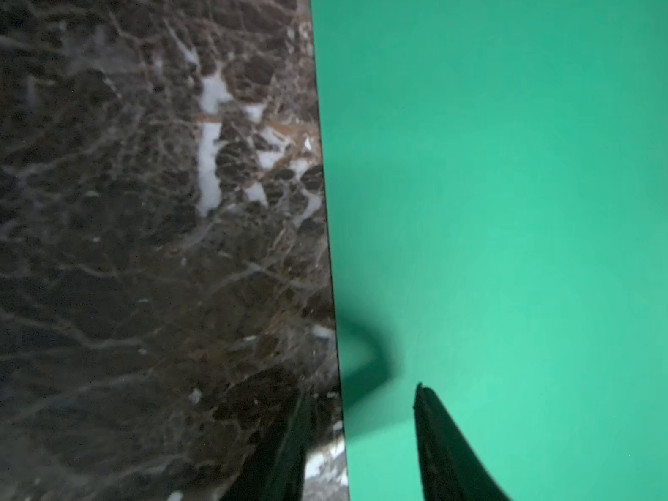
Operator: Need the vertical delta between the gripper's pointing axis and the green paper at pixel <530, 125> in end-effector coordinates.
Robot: 7.5 cm up
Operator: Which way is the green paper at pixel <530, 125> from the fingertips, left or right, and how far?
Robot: 6.9 cm to the right
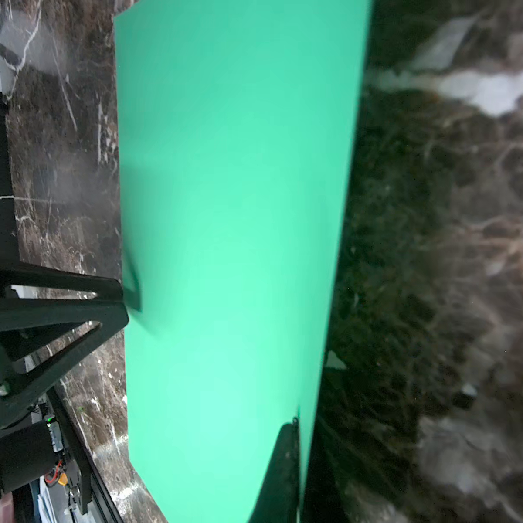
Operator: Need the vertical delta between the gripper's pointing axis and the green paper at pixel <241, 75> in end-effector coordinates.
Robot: 9.8 cm up
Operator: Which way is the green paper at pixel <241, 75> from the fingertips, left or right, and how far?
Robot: 1.9 cm to the left
